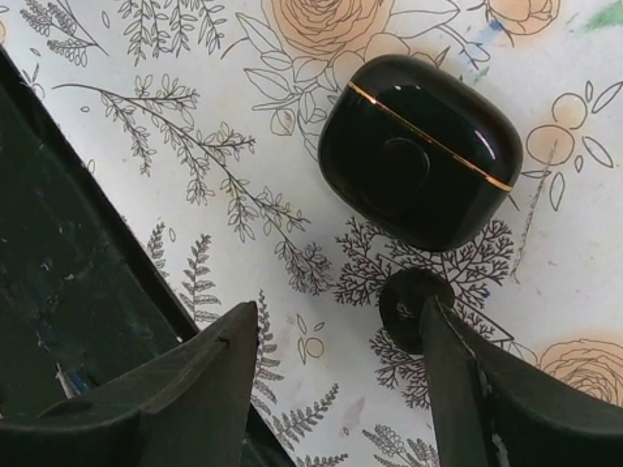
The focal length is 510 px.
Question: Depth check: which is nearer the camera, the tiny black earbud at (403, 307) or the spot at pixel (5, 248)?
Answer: The tiny black earbud at (403, 307)

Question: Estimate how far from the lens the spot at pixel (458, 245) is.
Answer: Around 141 millimeters

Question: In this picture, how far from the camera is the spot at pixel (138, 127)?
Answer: Around 192 millimeters

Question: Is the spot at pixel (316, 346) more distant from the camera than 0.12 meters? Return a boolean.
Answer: True

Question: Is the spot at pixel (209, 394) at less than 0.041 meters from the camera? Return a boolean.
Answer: False

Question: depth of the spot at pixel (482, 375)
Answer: Around 88 millimeters

